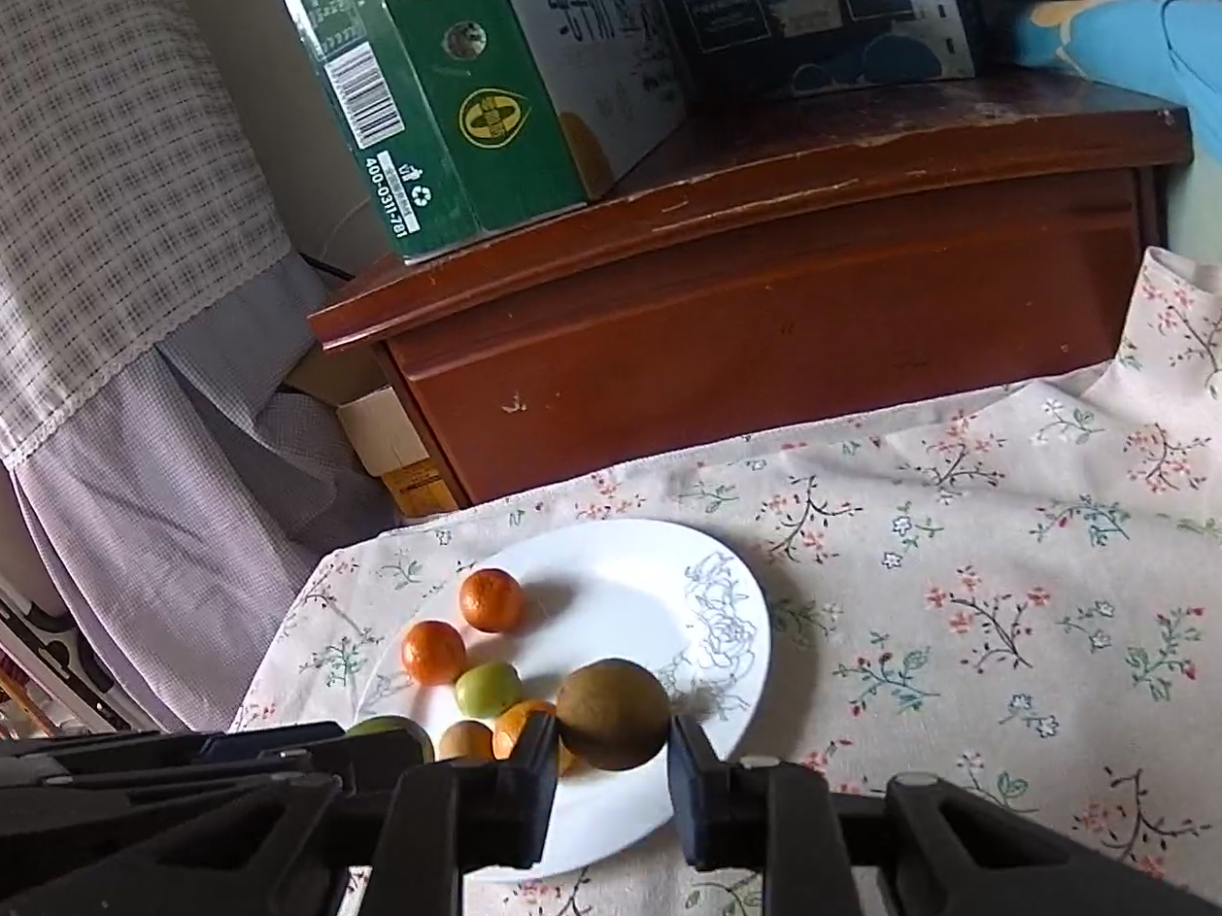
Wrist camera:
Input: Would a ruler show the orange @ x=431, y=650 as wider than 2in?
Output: nope
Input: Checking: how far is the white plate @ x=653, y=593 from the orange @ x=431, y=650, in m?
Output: 0.112m
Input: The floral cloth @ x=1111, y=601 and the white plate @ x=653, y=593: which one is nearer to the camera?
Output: the floral cloth
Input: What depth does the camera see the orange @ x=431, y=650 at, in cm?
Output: 34.6cm
